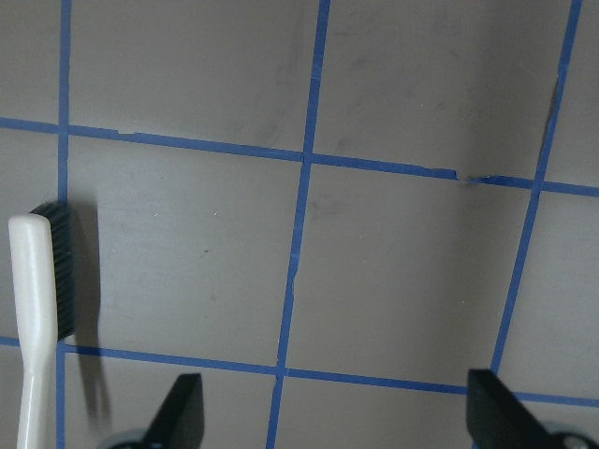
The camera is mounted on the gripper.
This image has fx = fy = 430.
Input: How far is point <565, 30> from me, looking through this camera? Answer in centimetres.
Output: 41.3 centimetres
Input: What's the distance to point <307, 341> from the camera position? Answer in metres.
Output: 0.479 metres
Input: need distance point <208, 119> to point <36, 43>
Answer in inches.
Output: 7.0 inches
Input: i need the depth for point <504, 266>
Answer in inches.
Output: 18.2 inches
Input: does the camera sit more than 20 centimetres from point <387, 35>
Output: yes
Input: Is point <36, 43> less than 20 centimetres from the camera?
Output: no
